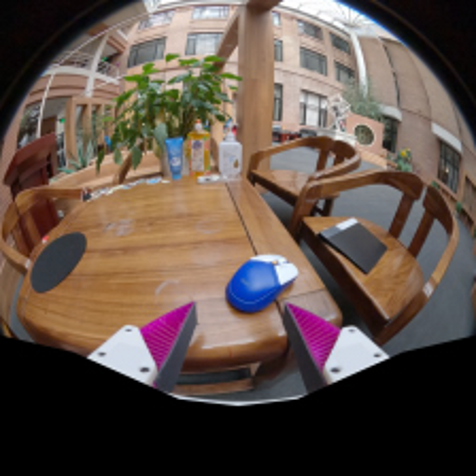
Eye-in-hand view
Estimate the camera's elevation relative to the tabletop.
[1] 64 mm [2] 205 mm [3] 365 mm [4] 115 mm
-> [2]
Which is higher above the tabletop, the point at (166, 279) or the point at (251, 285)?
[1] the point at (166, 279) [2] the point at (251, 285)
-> [2]
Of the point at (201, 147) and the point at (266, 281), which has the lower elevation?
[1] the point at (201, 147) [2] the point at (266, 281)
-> [2]
